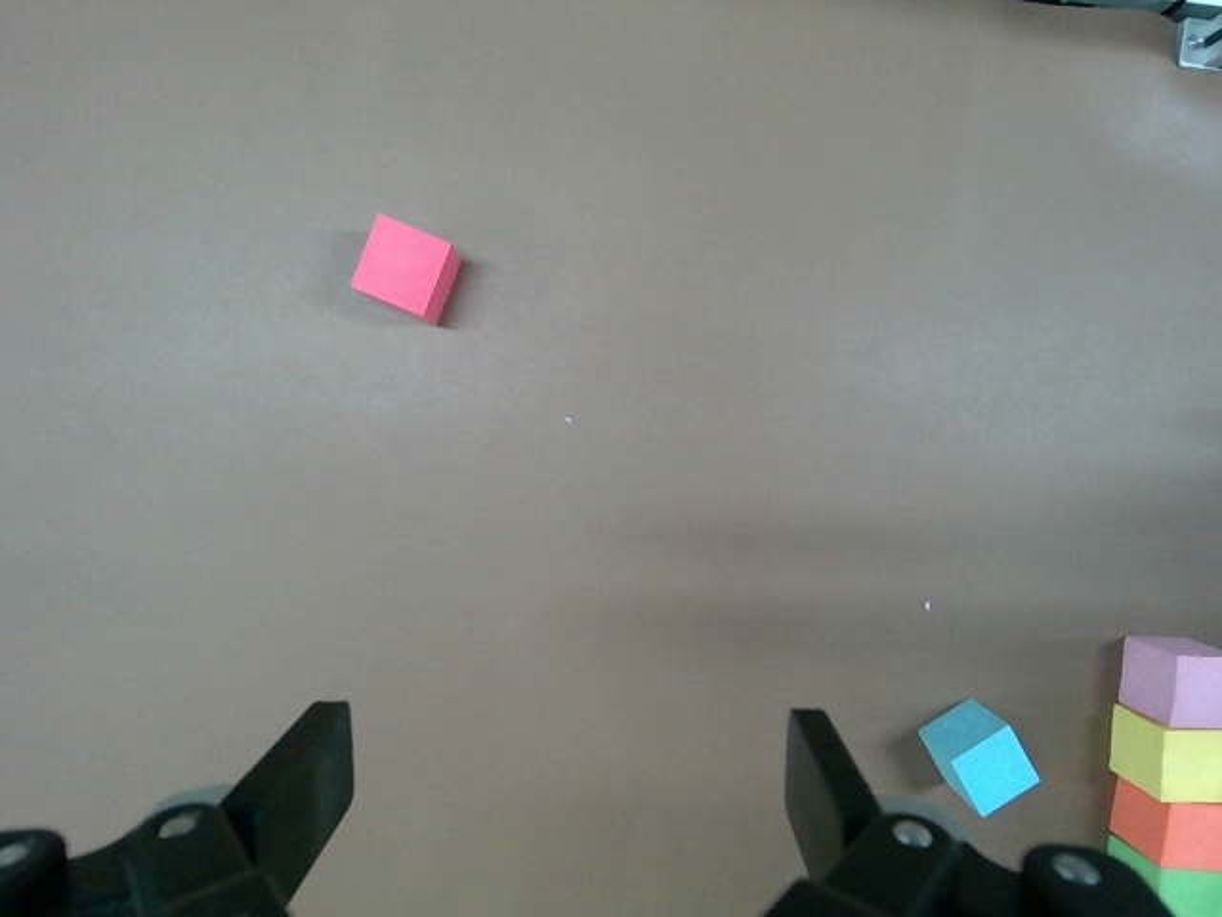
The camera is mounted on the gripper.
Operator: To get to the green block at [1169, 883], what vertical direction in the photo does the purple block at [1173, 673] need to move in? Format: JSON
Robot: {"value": "down"}
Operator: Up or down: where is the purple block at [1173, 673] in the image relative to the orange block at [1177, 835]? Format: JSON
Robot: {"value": "up"}
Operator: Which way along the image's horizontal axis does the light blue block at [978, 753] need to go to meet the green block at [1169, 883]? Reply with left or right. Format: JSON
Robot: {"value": "right"}
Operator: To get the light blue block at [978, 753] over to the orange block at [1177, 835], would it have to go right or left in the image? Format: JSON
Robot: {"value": "right"}
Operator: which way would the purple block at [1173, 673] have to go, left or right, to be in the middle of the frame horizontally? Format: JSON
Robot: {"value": "left"}
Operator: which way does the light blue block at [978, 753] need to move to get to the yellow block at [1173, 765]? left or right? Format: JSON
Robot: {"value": "right"}
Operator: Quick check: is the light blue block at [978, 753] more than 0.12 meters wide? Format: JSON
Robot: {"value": false}
